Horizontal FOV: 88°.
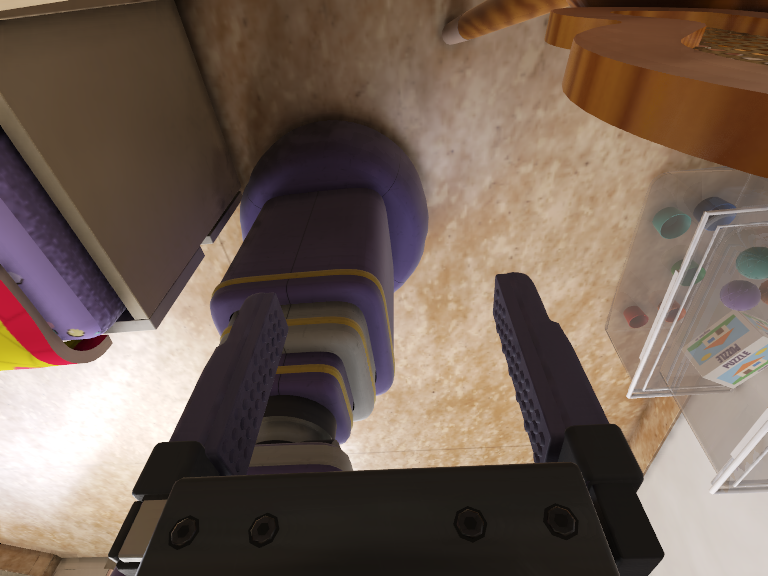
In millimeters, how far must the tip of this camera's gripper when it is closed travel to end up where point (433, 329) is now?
1194

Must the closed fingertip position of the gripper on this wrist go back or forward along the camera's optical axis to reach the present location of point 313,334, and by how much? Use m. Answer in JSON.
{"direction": "forward", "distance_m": 0.387}

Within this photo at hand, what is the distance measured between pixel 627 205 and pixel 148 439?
2.02 m

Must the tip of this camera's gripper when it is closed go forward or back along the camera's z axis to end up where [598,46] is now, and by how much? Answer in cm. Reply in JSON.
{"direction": "forward", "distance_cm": 4.2}

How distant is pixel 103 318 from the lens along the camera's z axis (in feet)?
1.88

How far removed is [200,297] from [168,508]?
1288mm

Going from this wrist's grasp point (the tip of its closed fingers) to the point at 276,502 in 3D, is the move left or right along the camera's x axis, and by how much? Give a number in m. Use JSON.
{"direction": "left", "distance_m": 0.018}

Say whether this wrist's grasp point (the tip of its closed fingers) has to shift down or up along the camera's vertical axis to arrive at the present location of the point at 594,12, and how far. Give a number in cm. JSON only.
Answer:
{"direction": "up", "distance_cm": 22.3}

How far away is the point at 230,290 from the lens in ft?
1.85

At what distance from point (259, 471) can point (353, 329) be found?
0.20 metres

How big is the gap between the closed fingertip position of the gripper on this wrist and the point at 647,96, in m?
0.11

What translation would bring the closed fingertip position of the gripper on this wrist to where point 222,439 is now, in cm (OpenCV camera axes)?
(-3.6, 2.9, -4.2)

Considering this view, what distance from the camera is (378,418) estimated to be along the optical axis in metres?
1.63

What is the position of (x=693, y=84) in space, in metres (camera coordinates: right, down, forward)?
(0.094, -0.062, 0.121)

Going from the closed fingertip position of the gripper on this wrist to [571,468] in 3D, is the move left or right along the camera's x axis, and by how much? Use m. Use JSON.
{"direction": "right", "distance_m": 0.029}

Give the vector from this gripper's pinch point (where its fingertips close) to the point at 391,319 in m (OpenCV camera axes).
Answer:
(0.013, 0.052, 0.581)

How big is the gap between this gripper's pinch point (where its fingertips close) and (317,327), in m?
0.41

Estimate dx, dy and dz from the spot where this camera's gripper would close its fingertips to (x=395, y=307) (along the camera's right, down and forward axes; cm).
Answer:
(3.5, 5.6, 111.9)

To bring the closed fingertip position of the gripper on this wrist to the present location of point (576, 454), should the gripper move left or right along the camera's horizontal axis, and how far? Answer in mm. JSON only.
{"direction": "right", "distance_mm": 35}

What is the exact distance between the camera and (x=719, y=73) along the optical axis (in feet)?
0.42
